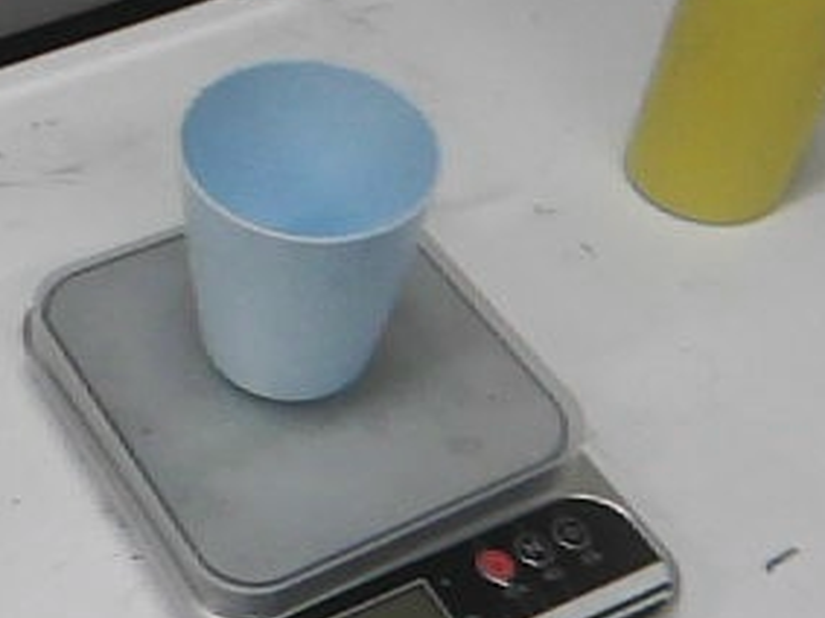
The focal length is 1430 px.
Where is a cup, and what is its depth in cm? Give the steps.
Position in the image: (307, 158)
Edges: (310, 62), (310, 397)
Size in the image = 397 − 62 = 335 px
Real size ≈ 10.0 cm
Depth = focal length × real size ÷ size in the image = 1430 × 10.0 ÷ 335 = 42.7 cm
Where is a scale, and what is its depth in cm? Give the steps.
Position in the image: (397, 558)
Edges: (161, 572), (530, 353)
Size in the image = √((530 − 161)² + (572 − 353)²) = 429 px
Real size ≈ 14.4 cm
Depth = focal length × real size ÷ size in the image = 1430 × 14.4 ÷ 429 = 48.0 cm
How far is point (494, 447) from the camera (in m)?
0.450
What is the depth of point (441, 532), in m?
0.443
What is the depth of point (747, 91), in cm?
51.7
